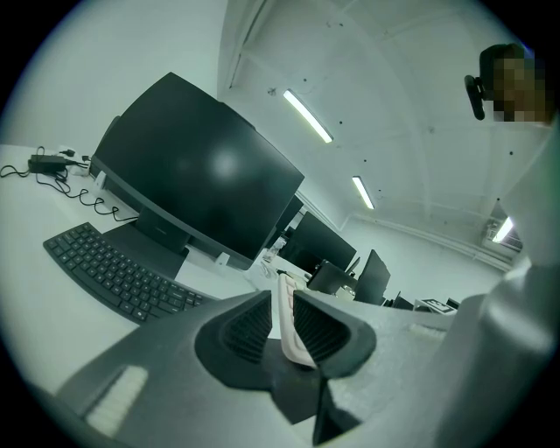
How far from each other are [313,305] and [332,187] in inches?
151.04

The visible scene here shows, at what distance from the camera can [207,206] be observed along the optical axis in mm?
282

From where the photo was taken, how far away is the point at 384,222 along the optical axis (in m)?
2.987

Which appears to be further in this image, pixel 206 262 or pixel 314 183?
pixel 314 183

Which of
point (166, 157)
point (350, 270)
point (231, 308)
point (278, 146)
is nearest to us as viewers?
point (231, 308)

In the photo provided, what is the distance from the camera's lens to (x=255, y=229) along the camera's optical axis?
13.54 inches

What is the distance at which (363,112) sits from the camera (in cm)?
156.1

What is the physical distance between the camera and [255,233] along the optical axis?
345 millimetres

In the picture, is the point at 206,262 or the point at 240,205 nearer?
the point at 240,205

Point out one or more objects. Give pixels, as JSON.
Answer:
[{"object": "calculator", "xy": [290, 323]}]

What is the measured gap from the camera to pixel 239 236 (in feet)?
1.071

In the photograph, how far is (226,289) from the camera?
1.189 ft

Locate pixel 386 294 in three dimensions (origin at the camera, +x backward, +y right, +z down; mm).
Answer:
(-2138, 2207, 1454)

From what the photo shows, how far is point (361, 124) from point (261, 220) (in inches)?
105.65

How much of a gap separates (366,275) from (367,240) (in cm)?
312.9

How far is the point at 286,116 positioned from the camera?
7.733 ft

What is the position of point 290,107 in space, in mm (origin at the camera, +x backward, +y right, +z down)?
(-2128, 190, -2365)

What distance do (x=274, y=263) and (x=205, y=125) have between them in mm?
897
